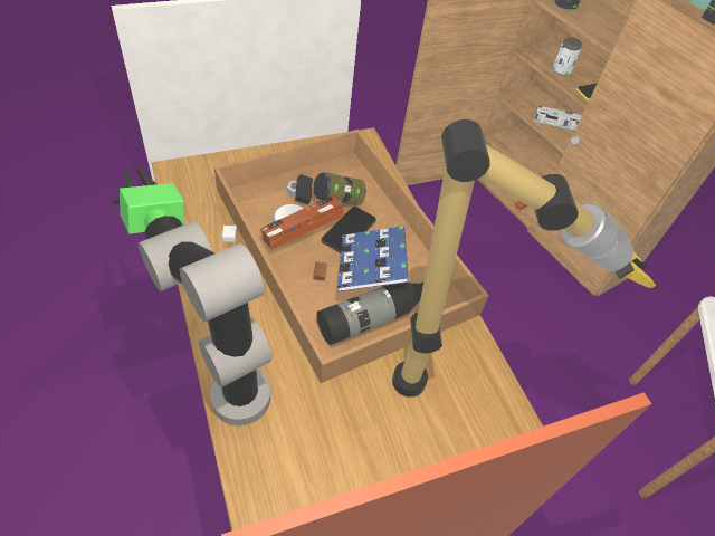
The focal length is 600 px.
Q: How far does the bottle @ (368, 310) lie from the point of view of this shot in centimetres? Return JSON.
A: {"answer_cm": 123}
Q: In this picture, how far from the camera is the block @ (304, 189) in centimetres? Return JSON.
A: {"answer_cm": 148}
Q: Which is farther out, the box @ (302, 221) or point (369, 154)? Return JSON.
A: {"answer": "point (369, 154)"}
